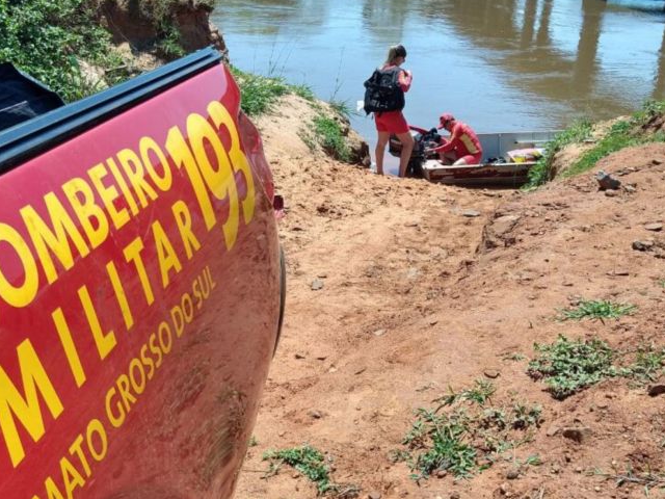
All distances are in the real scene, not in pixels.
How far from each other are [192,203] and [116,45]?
9.35 metres

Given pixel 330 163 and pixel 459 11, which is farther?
pixel 459 11

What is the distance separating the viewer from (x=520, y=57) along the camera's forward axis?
66.3 feet

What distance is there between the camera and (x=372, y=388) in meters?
4.24

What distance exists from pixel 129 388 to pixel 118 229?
1.10 ft

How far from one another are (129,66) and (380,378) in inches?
282

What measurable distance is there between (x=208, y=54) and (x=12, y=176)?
4.28ft

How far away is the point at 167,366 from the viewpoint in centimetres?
200

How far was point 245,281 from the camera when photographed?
8.34ft

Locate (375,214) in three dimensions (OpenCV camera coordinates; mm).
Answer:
(398, -321, 8027)

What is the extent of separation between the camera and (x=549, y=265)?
5.13 meters

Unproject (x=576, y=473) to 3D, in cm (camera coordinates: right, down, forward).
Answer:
(89, 82, 315)

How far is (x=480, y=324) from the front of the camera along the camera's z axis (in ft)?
14.8

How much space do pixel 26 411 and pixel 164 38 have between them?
1050 centimetres

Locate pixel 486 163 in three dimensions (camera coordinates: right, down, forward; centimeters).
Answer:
(198, -110, 1115)

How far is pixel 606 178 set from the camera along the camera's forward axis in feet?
20.7

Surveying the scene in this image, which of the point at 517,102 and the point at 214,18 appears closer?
the point at 517,102

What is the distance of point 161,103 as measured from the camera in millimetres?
2311

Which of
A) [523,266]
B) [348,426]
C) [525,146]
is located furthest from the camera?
[525,146]

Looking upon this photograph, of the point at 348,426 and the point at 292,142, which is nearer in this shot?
the point at 348,426

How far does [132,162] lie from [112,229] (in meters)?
0.24

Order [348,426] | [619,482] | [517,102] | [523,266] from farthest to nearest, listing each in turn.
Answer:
1. [517,102]
2. [523,266]
3. [348,426]
4. [619,482]

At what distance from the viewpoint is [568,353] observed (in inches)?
154
